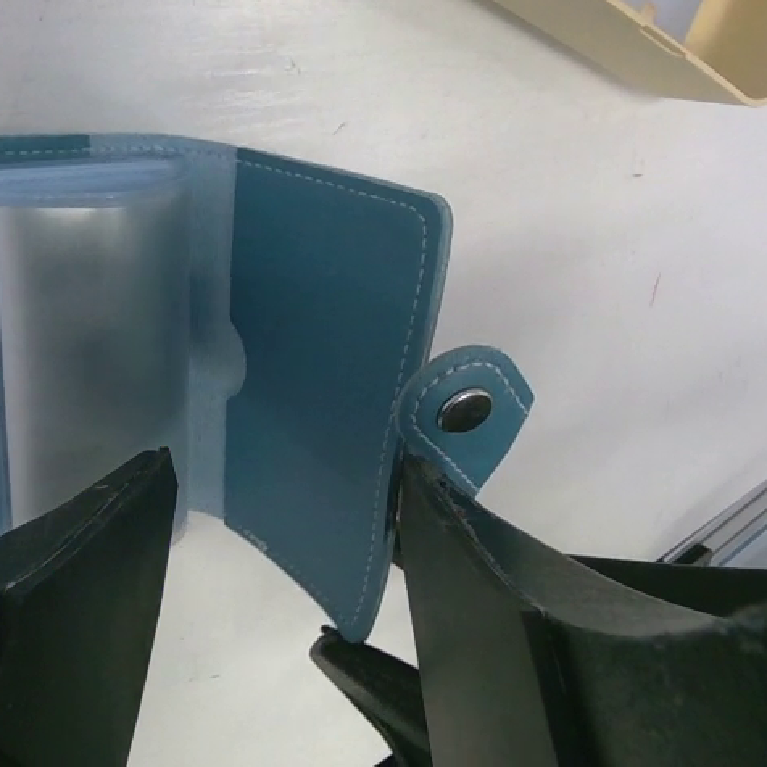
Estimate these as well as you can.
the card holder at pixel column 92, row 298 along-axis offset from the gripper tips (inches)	1.0
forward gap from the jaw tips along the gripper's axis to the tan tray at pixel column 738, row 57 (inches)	6.9
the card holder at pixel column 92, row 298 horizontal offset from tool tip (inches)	left: 1.6
